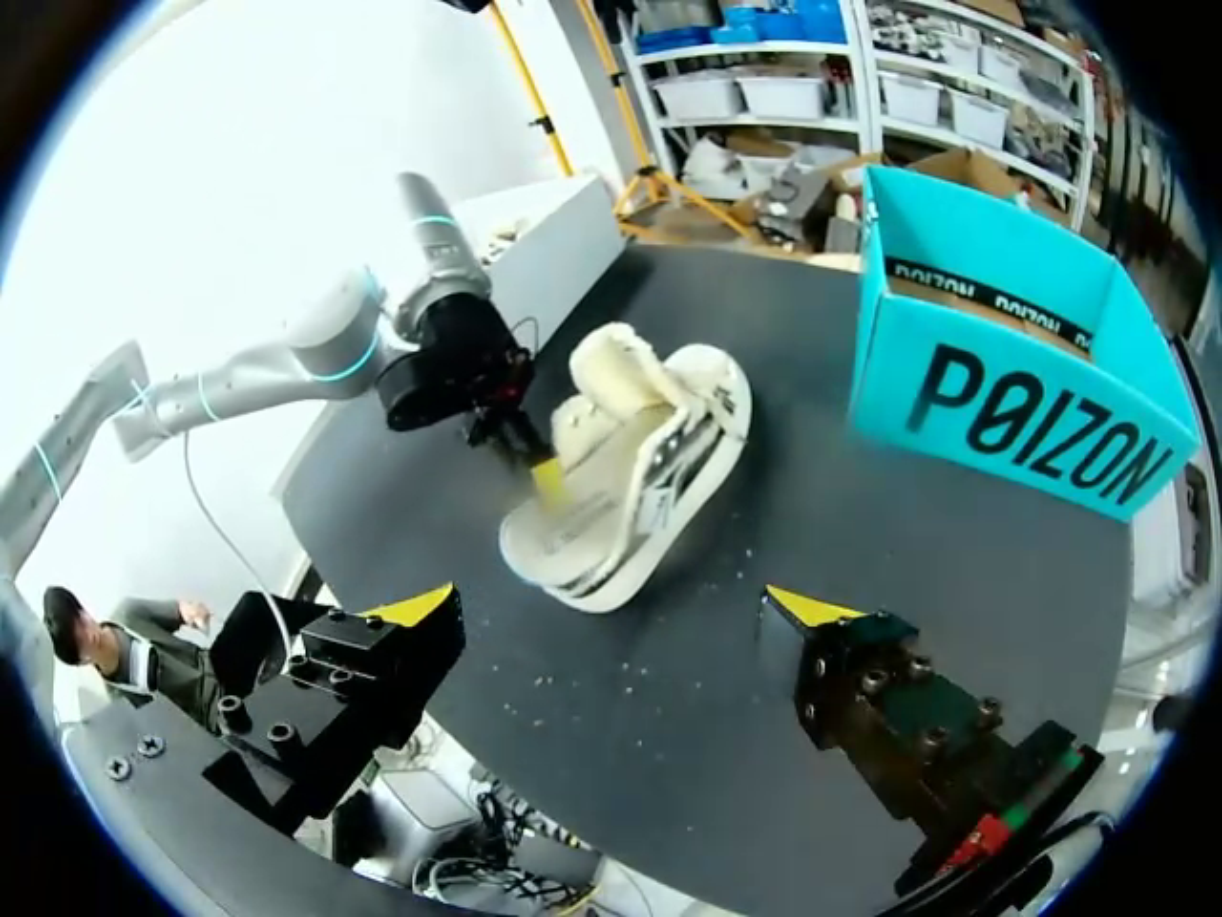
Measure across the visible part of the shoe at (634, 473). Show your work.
True size ≈ 13.0 cm
Opposite edges: (552, 439), (703, 502)
Apparent size = √((703 - 552)² + (502 - 439)²) = 164 px
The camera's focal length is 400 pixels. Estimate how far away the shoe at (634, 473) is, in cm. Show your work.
Depth = focal length × true size / apparent size = 400 × 13.0 / 164 = 31.7 cm
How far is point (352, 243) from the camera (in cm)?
114.0
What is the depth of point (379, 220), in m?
0.288
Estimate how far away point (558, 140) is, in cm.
116.7
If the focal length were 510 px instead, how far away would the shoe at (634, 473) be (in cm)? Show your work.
Depth = focal length × true size / apparent size = 510 × 13.0 / 164 = 40.4 cm
